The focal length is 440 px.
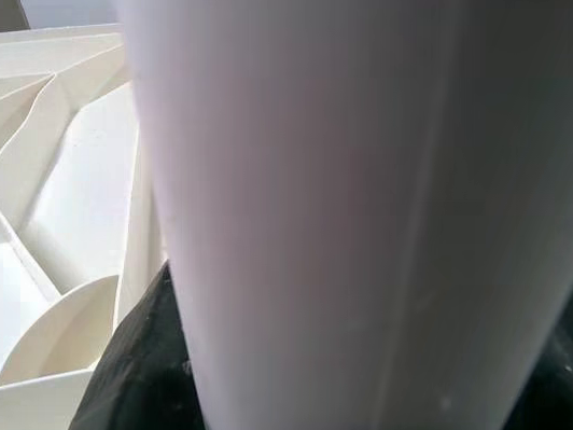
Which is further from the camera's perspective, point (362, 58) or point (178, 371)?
point (178, 371)

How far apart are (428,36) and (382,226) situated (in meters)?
0.020

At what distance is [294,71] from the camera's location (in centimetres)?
4.2

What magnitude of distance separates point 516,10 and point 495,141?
0.040ft

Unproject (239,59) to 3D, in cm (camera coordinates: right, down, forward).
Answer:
(-0.5, -1.6, 4.3)

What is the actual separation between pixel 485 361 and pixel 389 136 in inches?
1.44

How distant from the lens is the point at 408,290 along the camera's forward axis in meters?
0.052

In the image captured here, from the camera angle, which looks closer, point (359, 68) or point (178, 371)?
point (359, 68)

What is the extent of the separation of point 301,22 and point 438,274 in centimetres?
3.2

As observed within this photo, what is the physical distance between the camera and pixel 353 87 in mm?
41

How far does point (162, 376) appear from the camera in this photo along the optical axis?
0.201ft

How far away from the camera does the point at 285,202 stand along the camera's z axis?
0.048 metres

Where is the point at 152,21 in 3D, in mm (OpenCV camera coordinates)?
(-15, -22, 47)

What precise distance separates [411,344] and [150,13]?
0.167ft

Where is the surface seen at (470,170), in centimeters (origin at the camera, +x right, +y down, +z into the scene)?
(1.9, -0.5, 4.5)

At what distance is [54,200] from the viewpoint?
0.225 meters

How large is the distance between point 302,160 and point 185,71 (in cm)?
1.6

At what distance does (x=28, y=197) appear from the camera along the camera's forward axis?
229mm

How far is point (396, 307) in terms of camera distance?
0.176 ft

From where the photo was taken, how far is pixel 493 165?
0.148 feet
